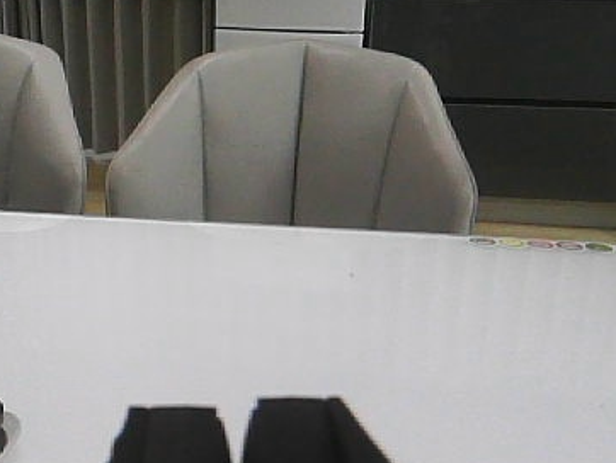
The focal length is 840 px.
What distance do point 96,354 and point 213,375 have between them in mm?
89

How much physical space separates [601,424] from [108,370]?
321 mm

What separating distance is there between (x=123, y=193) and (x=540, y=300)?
570mm

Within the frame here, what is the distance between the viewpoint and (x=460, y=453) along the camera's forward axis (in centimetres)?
50.5

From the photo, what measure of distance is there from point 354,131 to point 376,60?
0.11 m

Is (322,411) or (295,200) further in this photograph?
(295,200)

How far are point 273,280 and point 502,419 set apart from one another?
0.27 metres

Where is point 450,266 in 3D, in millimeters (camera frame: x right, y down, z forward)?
(131, 33, 803)

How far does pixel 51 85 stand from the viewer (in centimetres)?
113.8

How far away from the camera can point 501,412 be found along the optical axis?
1.817 ft

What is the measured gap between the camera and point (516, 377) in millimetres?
601

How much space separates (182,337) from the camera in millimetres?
628

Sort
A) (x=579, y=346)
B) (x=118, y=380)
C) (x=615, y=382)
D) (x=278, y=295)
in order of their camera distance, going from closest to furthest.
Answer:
(x=118, y=380), (x=615, y=382), (x=579, y=346), (x=278, y=295)

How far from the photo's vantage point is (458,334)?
2.174 feet

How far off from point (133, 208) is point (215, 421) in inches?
39.30

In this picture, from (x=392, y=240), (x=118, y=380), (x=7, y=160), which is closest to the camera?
(x=118, y=380)

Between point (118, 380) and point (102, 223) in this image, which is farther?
point (102, 223)

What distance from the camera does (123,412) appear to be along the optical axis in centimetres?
51.8

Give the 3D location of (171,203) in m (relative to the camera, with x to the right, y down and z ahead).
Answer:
(-0.186, -0.038, 1.126)

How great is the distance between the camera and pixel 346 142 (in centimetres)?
115.0

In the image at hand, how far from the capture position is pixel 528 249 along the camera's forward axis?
33.62 inches

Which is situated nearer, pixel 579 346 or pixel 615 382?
pixel 615 382

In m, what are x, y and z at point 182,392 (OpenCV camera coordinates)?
(-0.083, 0.107, 0.549)
